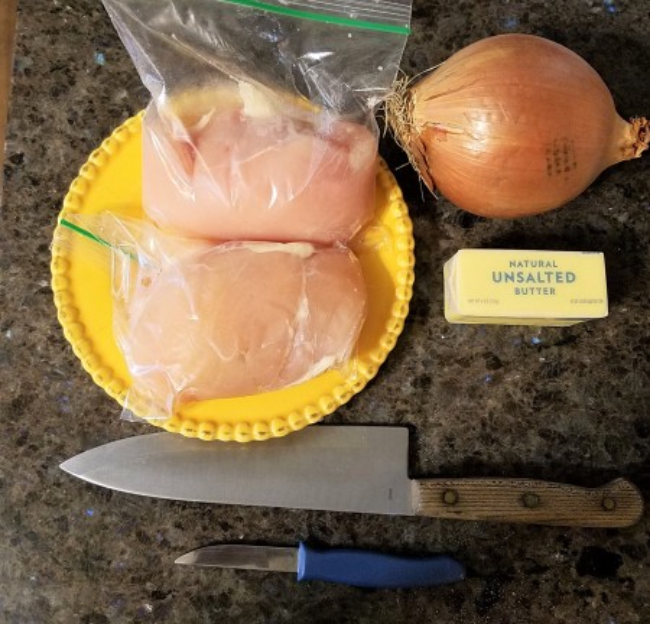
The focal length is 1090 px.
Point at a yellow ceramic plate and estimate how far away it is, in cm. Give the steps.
Pixel: (240, 412)
Edge pixels: (52, 262), (393, 345)
Apparent span = √((393 - 52)² + (345 - 262)²) = 351 px
True span ≈ 18.9 cm
Depth = focal length × true span / apparent span = 1090 × 18.9 / 351 = 58.7 cm
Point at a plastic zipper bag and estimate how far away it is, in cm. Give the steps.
Pixel: (220, 311)
Edge pixels: (58, 241), (358, 331)
Apparent span = √((358 - 58)² + (331 - 241)²) = 313 px
True span ≈ 15.9 cm
Depth = focal length × true span / apparent span = 1090 × 15.9 / 313 = 55.4 cm
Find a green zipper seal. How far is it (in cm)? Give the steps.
Pixel: (94, 237)
Edge pixels: (59, 220), (137, 259)
Apparent span = √((137 - 59)² + (259 - 220)²) = 87 px
True span ≈ 4.6 cm
Depth = focal length × true span / apparent span = 1090 × 4.6 / 87 = 57.6 cm
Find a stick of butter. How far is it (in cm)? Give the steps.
Pixel: (525, 288)
Edge pixels: (445, 288), (605, 286)
Apparent span = √((605 - 445)² + (288 - 286)²) = 160 px
True span ≈ 8.1 cm
Depth = focal length × true span / apparent span = 1090 × 8.1 / 160 = 55.2 cm
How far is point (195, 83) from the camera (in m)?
0.557
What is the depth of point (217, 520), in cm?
59.2
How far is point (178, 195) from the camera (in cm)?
55.1
